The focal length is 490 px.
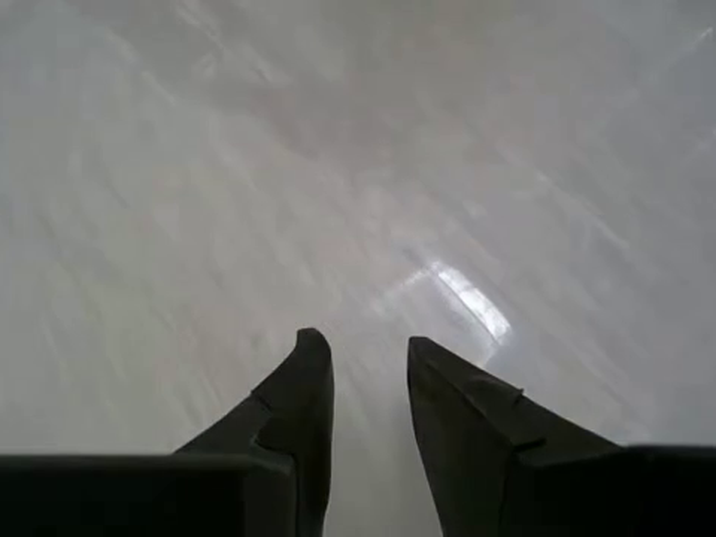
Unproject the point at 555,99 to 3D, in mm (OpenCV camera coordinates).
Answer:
(67, -58, 169)

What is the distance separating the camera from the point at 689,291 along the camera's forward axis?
14.1 cm

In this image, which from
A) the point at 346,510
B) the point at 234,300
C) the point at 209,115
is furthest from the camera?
the point at 209,115

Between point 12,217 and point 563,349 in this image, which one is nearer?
point 563,349

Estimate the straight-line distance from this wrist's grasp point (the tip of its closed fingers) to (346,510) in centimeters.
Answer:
5.3

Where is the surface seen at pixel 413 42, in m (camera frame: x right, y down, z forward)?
(0.021, -0.087, 0.186)

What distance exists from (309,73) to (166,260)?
0.091 metres

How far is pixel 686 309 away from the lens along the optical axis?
140mm

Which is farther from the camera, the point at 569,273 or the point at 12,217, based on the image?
the point at 12,217

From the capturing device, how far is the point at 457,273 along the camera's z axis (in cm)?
15.1

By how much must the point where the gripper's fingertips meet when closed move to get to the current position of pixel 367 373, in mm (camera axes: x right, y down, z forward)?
(-1, 13, 34)

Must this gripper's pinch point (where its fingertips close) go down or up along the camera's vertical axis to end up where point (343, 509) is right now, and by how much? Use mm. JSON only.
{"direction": "down", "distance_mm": 48}

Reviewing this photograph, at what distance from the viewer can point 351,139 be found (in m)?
0.174

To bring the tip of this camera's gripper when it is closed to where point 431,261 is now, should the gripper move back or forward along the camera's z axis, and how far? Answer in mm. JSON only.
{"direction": "forward", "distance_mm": 44}

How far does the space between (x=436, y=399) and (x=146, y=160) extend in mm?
152

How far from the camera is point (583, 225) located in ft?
0.499

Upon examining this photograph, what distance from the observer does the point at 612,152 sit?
0.523 feet

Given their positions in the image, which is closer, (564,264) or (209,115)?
(564,264)

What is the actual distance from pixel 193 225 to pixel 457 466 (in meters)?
0.128

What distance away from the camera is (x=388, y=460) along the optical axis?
0.135 meters

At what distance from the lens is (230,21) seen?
8.01 inches

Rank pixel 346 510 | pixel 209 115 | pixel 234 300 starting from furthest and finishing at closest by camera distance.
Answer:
1. pixel 209 115
2. pixel 234 300
3. pixel 346 510

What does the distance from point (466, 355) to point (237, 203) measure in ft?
0.308

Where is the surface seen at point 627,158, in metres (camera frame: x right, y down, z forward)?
(0.085, -0.035, 0.158)

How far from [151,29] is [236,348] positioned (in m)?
0.155

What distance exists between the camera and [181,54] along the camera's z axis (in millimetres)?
201
